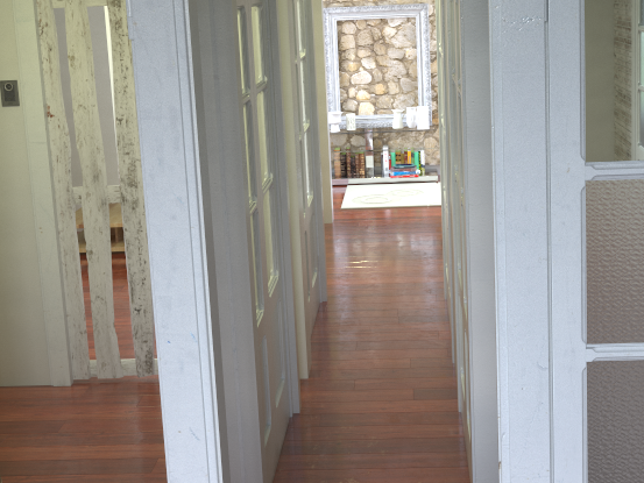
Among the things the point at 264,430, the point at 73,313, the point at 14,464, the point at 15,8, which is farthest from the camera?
the point at 73,313

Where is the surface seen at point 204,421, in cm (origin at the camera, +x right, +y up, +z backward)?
(-28, -43, -251)

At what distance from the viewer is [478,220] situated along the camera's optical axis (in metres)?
3.55

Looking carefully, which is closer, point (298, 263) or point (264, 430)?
point (264, 430)

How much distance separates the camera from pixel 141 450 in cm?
478

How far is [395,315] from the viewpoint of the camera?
6421mm

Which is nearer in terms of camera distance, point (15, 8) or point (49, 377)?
point (15, 8)

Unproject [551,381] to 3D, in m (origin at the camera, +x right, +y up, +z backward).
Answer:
(0.54, -0.33, -2.45)

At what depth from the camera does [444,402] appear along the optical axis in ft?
16.7

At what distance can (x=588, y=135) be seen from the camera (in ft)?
7.51

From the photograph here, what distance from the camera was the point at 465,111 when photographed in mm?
3495

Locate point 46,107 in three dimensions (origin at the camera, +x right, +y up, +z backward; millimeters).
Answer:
(-1406, 685, -5273)

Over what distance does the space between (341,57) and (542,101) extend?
8.50 meters

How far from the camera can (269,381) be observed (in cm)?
438

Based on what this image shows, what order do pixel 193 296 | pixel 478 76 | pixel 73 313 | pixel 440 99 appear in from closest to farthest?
pixel 193 296 < pixel 478 76 < pixel 73 313 < pixel 440 99

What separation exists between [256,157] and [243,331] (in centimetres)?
80

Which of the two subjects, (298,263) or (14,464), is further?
(298,263)

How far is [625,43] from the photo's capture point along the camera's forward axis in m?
2.23

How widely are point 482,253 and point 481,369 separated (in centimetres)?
43

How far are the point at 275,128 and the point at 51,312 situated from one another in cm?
170

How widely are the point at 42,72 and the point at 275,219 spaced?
1.51 metres

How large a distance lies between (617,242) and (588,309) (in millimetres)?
170

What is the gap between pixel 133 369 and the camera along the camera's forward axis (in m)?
5.62
